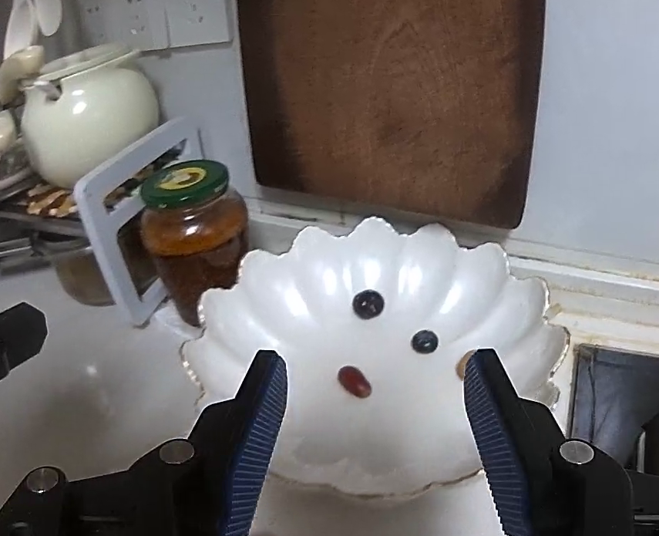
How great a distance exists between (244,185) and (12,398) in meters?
0.36

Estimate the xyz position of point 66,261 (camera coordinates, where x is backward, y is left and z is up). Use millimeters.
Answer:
(-462, 287, 2)

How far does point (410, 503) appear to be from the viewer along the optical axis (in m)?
0.30

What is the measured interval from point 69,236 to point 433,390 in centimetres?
38.1

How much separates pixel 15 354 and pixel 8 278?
0.58 metres

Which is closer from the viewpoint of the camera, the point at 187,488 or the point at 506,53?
the point at 187,488

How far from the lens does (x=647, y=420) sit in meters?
0.30

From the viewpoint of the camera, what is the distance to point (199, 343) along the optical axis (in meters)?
0.35

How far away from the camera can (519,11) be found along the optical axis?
0.932 ft

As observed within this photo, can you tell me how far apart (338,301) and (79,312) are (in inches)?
12.09

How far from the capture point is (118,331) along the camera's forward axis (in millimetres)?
473

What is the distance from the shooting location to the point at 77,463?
33.6 centimetres

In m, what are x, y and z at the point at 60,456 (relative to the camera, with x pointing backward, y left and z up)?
(-0.341, 0.234, -0.165)

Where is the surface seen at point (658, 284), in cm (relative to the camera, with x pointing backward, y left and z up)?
(-37.4, -31.0, -2.1)

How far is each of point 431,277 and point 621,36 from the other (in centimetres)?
27.5

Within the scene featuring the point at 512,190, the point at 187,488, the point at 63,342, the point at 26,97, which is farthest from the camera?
the point at 63,342

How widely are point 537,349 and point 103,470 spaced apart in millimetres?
358

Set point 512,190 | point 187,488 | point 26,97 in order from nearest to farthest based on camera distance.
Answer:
point 187,488
point 512,190
point 26,97

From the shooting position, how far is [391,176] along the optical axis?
1.350ft

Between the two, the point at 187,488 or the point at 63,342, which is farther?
the point at 63,342

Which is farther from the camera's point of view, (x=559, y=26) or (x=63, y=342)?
(x=63, y=342)

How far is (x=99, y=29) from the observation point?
0.50 m

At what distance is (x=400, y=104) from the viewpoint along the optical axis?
14.62 inches
